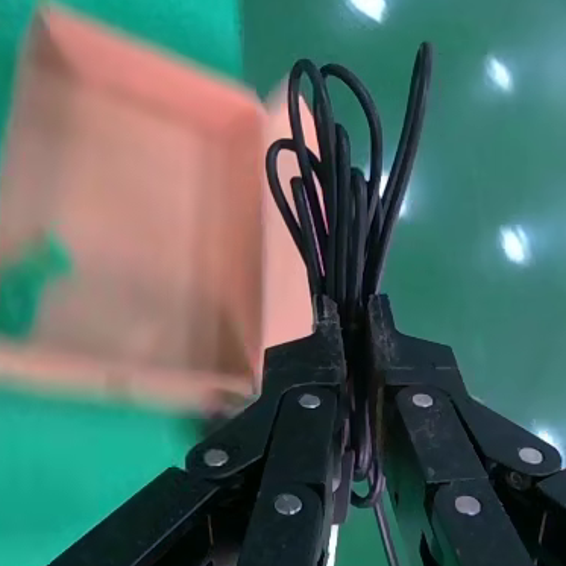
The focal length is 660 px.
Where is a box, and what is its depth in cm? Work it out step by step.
Pixel: (141, 283)
Edge pixels: (128, 397), (188, 62)
Apparent size = √((188 − 128)² + (397 − 62)²) = 340 px
Real size ≈ 24.1 cm
Depth = focal length × real size / apparent size = 660 × 24.1 / 340 = 46.8 cm
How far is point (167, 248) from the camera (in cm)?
45.8
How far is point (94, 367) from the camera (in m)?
0.405
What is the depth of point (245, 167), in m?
0.512
